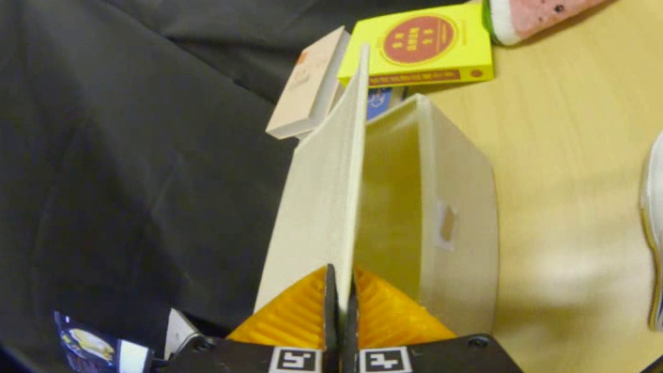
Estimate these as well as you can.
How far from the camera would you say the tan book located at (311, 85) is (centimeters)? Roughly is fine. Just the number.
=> 57
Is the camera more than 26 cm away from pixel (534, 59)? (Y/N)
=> Y
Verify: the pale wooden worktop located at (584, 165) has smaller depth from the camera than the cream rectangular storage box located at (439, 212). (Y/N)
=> N
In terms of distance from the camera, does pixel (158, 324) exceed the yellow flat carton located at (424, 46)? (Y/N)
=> Y
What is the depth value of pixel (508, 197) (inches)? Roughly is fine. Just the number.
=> 13
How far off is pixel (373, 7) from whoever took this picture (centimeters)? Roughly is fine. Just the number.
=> 64
